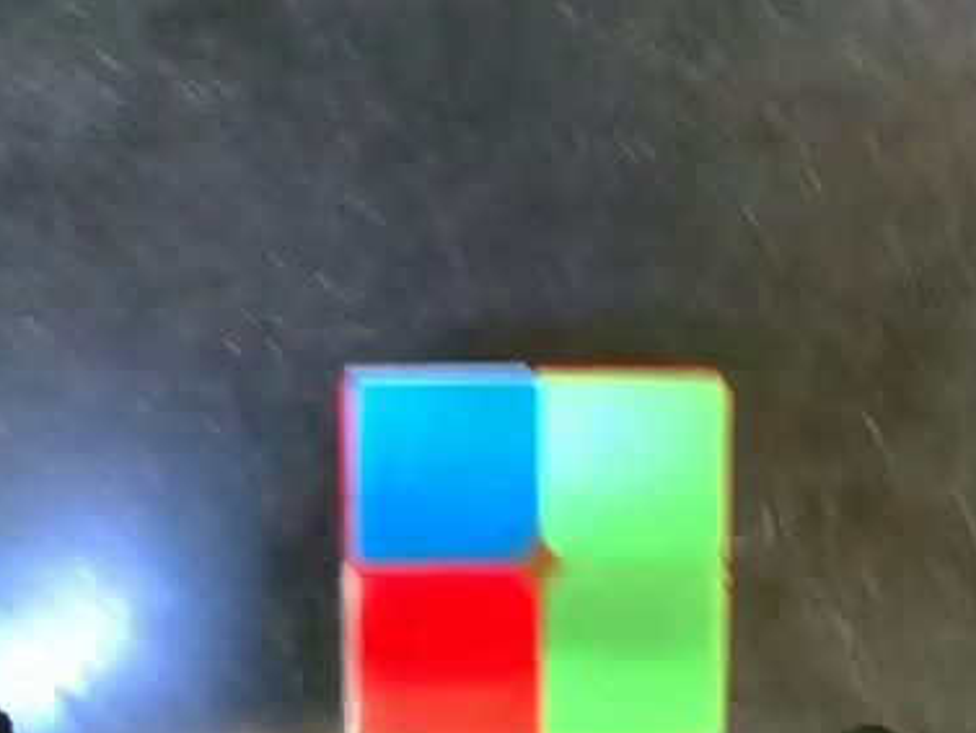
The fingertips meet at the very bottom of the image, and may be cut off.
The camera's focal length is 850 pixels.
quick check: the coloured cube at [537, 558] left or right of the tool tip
right
